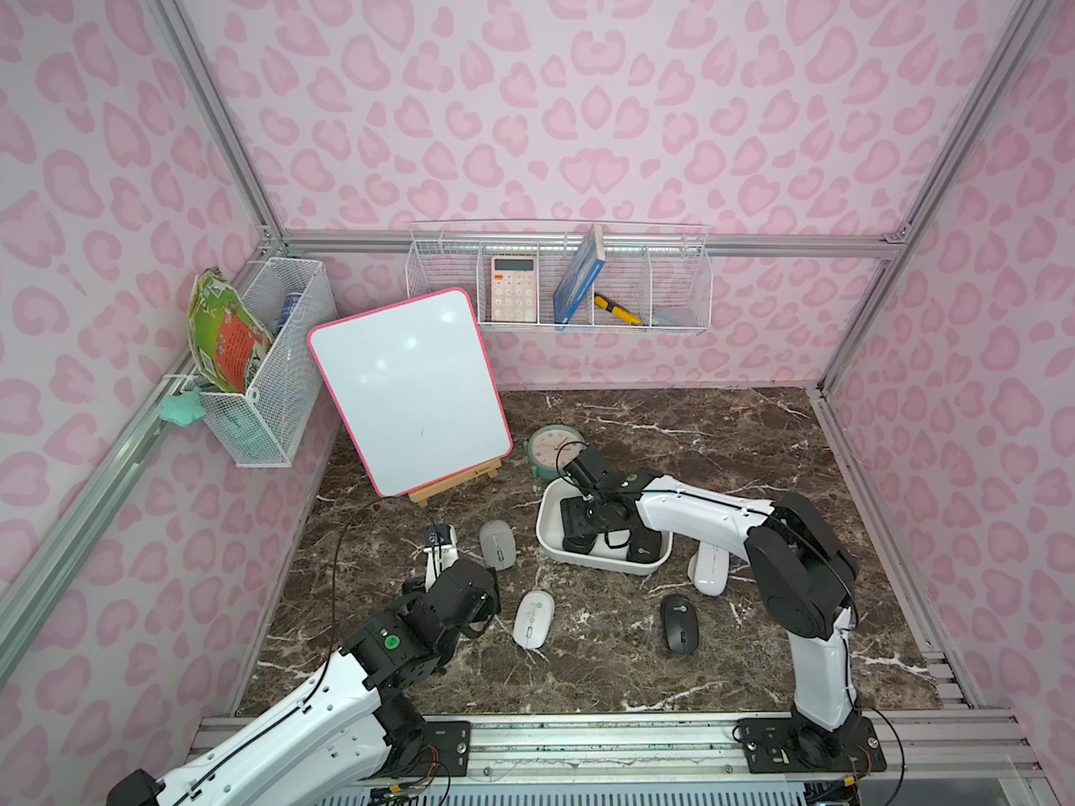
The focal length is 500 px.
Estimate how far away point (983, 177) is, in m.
0.82
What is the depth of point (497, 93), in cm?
80.0
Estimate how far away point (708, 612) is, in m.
0.88
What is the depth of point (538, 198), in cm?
92.8
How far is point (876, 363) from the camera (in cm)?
109.9
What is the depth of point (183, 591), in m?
0.75
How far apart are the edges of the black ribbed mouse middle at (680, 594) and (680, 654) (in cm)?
9.8
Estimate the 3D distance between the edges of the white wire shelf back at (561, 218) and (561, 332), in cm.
21.7
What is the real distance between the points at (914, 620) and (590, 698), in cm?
59.2
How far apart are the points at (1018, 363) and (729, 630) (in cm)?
61.3
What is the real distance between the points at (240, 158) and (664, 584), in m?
1.03
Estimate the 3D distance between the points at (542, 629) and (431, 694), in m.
0.20
